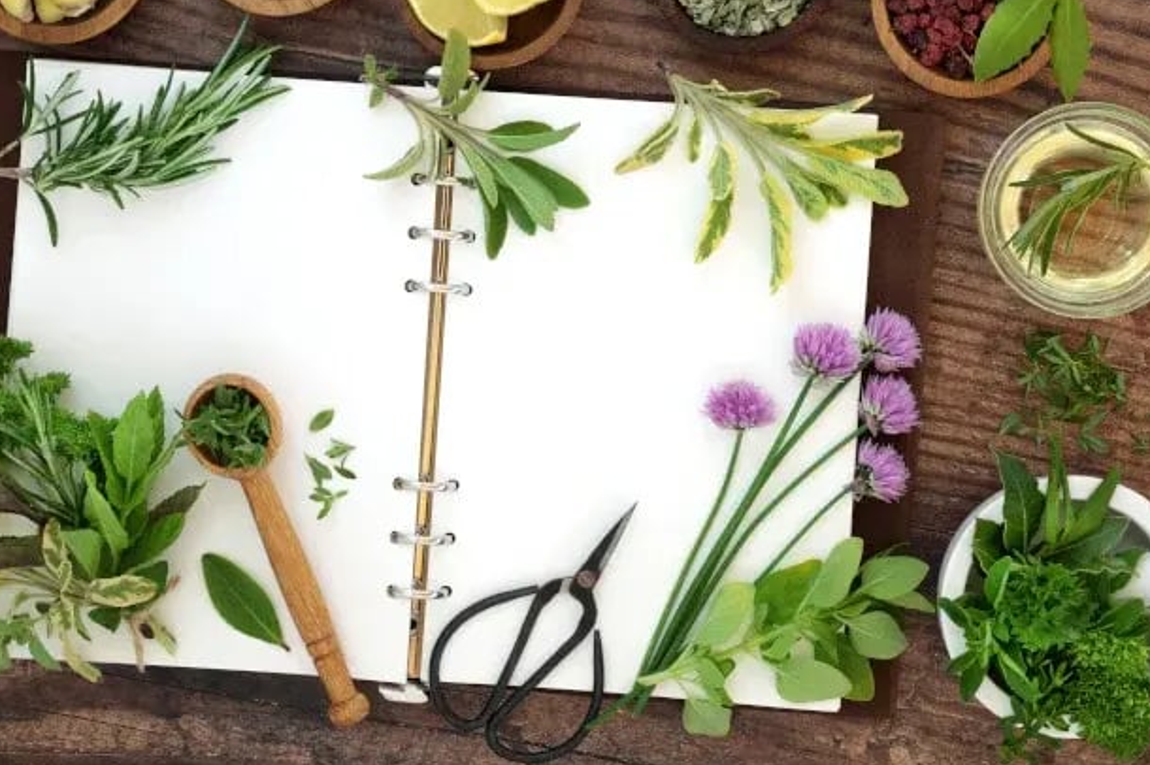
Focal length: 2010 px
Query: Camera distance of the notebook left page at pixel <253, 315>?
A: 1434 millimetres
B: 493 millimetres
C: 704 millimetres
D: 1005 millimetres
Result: C
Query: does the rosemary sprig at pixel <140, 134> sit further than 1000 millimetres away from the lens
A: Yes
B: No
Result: B
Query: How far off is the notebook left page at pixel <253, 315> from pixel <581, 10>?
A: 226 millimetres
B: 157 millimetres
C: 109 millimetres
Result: B
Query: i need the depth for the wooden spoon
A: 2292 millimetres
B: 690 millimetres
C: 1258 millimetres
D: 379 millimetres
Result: B
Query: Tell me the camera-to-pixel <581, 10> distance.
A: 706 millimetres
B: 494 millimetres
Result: A
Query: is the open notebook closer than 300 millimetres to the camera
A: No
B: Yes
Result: A
